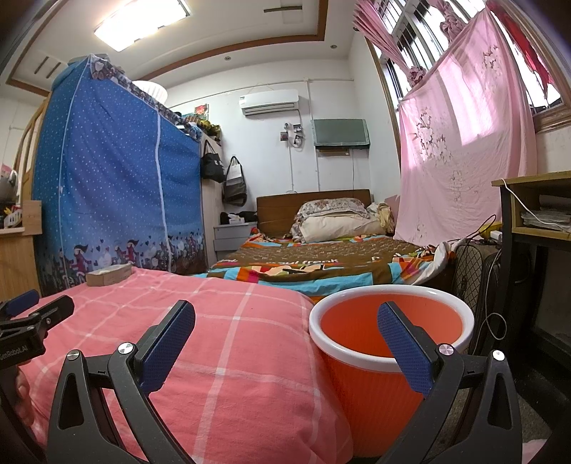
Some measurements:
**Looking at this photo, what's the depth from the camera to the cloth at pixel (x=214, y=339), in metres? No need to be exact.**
Maybe 0.24 m.

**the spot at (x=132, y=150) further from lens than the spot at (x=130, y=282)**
Yes

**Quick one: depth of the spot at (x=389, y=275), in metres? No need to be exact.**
It's about 0.69 m away.

